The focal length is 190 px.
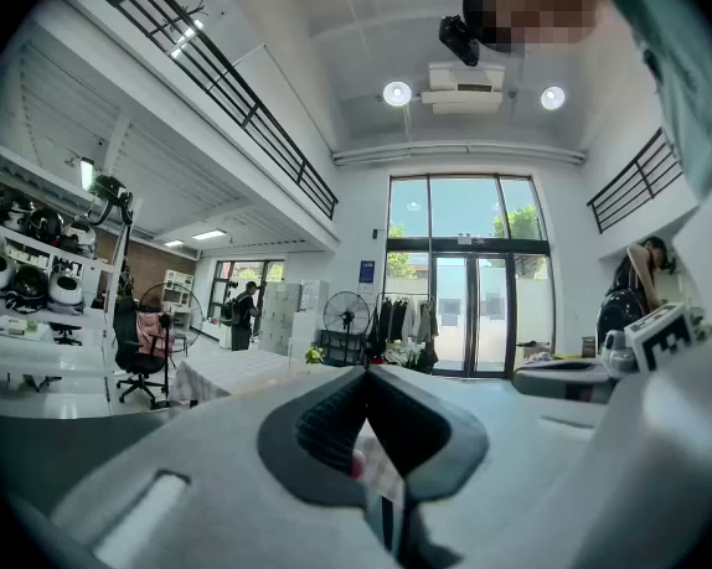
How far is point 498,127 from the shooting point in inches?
109.55

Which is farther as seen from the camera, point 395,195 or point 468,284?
point 395,195

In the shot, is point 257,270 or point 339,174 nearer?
point 339,174

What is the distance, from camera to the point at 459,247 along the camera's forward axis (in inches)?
131.59

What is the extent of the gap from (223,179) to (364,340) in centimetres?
313.2

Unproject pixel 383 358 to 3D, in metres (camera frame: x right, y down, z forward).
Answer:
(0.469, 1.282, 3.055)

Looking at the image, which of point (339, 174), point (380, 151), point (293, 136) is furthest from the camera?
point (339, 174)

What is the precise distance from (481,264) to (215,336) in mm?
7230

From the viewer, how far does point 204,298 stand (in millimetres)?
4899

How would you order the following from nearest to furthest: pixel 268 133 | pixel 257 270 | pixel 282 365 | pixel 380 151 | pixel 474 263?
pixel 282 365 → pixel 268 133 → pixel 474 263 → pixel 380 151 → pixel 257 270

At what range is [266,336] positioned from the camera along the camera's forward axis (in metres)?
3.679

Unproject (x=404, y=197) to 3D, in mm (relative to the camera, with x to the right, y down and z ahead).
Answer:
(1117, -2004, 3935)

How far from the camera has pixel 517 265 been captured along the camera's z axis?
115.30 inches

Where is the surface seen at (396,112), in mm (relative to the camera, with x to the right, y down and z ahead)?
(871, -3926, 3216)

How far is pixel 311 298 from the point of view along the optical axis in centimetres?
356.7

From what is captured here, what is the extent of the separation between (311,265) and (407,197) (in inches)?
105.77

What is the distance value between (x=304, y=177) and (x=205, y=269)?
463.1cm

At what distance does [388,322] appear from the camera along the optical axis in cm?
309.8

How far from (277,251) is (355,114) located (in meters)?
3.869

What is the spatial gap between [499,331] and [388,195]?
365.0 centimetres

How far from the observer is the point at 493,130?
281.6 cm

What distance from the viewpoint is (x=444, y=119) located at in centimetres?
306.7

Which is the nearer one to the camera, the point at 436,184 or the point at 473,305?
the point at 473,305
